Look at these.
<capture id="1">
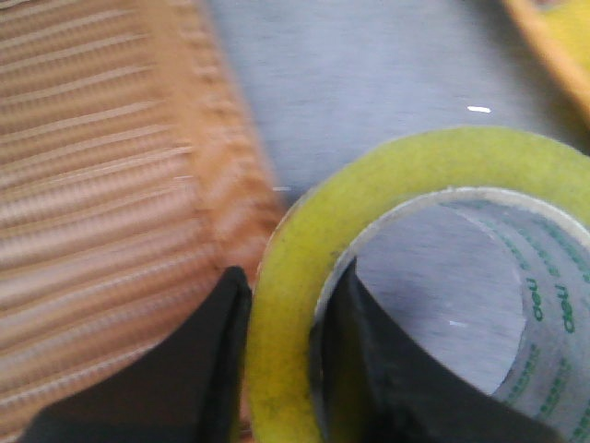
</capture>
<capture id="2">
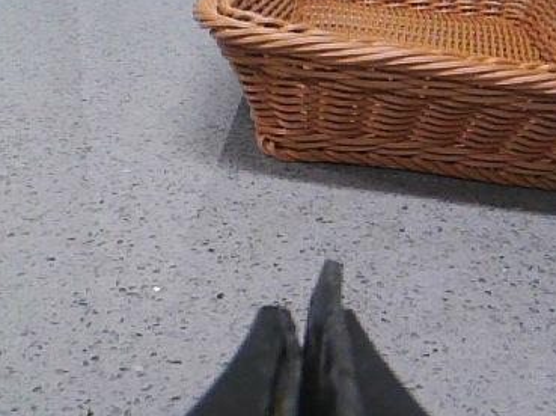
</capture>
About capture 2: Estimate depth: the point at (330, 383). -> Approx. 9 cm.
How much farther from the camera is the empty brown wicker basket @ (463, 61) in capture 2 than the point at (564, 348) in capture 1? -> 15 cm.
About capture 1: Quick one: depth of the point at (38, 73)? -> Approx. 30 cm.
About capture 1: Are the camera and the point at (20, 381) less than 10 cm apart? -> No.
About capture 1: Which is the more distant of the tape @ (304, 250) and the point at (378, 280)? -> The point at (378, 280).
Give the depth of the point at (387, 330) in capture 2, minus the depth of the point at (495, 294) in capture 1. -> -4 cm.
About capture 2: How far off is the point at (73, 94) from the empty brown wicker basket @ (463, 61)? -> Approx. 21 cm.
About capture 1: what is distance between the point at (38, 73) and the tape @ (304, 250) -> Approx. 28 cm.
